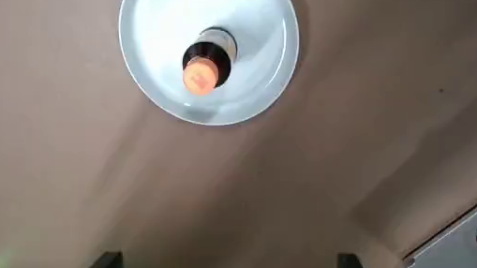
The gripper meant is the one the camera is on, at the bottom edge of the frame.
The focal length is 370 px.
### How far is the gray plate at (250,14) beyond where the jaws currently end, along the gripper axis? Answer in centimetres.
23.2 cm

